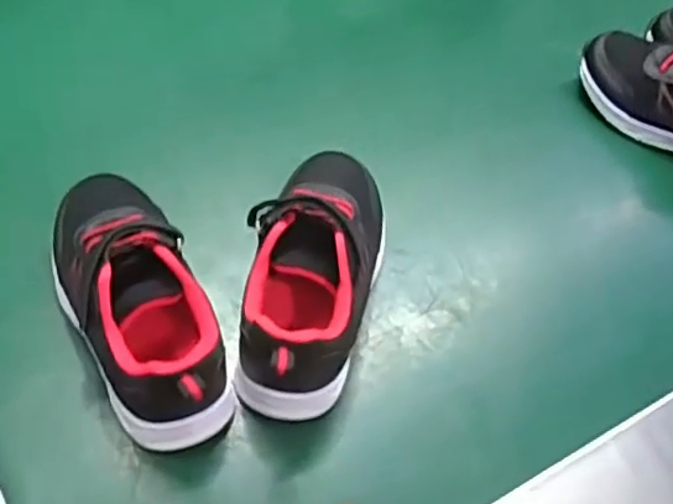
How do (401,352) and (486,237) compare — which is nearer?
(401,352)

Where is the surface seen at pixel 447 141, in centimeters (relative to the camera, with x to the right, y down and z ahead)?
(9.0, -9.0, 60.0)

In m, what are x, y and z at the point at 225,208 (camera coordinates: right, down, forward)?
(-0.082, -0.032, 0.538)

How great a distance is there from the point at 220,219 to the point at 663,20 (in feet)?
1.44

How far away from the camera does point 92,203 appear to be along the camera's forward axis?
1.551ft

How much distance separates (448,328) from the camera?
1.604 ft

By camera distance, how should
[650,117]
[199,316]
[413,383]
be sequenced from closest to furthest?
1. [199,316]
2. [413,383]
3. [650,117]

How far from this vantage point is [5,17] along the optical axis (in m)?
0.74

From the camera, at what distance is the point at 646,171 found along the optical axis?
602mm

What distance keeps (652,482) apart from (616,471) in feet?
0.07

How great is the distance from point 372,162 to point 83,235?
0.752 feet

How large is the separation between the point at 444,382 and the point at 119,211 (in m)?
0.24

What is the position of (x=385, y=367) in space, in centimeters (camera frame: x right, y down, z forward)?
(3.1, 7.4, 46.8)

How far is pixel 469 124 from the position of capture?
2.057ft

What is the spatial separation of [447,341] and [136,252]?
209 millimetres

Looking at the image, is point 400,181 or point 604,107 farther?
point 604,107

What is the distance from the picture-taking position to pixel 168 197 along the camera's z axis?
0.54 metres

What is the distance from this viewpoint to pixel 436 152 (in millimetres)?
584

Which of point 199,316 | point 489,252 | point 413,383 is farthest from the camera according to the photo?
point 489,252

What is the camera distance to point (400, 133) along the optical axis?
23.66 inches

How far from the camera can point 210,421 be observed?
432 millimetres

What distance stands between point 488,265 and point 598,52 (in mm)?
234

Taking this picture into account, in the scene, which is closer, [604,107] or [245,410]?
[245,410]
